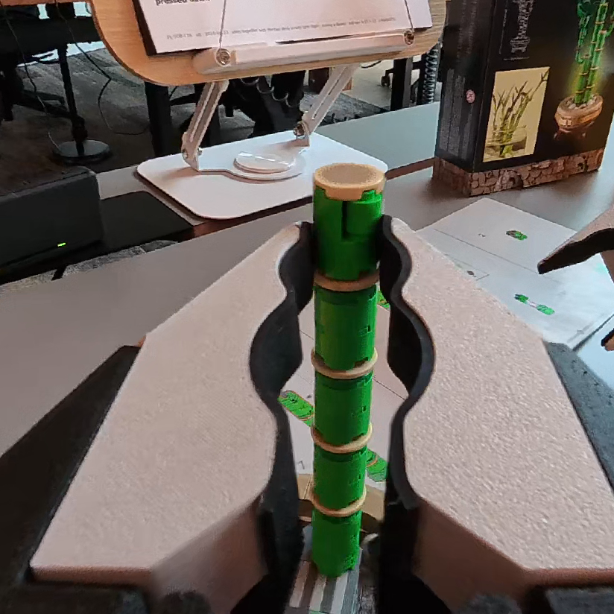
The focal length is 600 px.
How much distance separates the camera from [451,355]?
92 millimetres

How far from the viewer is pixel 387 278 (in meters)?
0.123

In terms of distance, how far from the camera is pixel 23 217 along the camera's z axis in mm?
443

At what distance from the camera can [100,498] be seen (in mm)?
75

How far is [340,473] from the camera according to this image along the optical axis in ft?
0.570

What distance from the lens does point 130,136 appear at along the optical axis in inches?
111.32

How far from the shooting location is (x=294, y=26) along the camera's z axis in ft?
1.579

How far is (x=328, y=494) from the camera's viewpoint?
0.179 metres
